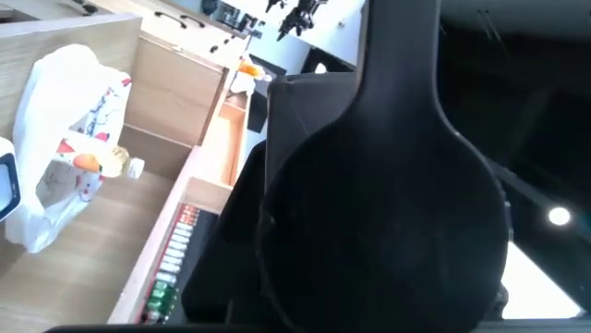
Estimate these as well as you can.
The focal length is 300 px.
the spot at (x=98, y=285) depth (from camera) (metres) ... 0.623
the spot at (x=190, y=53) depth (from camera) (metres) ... 0.890
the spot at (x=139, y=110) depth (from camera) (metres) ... 0.930
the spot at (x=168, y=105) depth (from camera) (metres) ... 0.938
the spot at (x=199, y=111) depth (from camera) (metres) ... 0.959
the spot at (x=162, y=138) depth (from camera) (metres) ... 0.953
